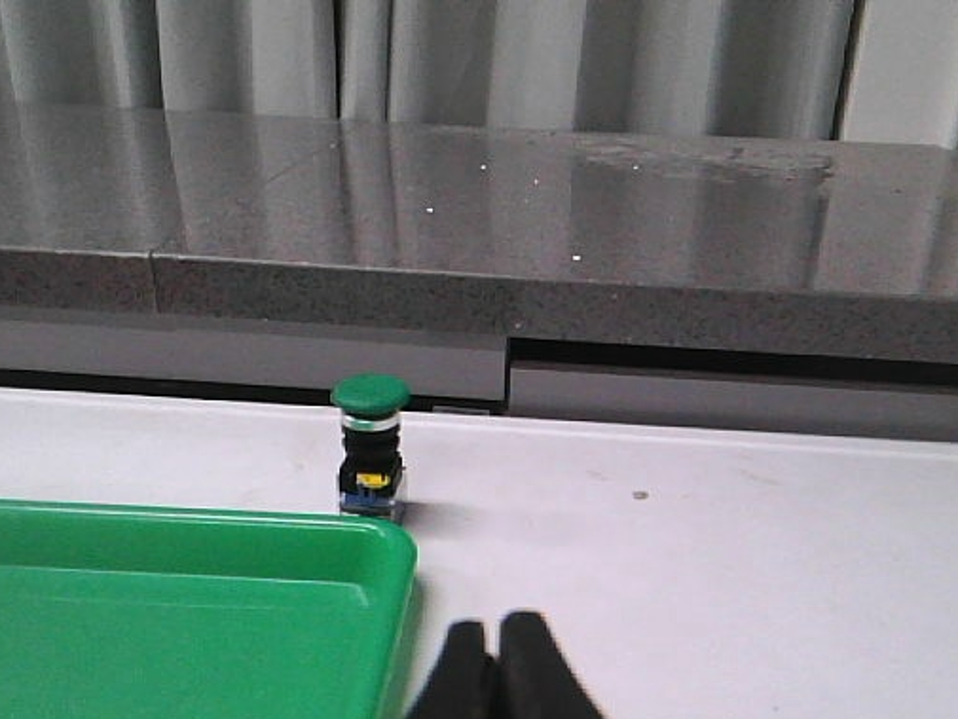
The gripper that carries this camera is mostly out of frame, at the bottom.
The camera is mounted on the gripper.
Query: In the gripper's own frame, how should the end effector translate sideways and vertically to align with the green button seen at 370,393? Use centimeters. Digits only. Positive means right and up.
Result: (-6.1, -7.2)
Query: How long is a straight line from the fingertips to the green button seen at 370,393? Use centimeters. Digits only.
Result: 35.4
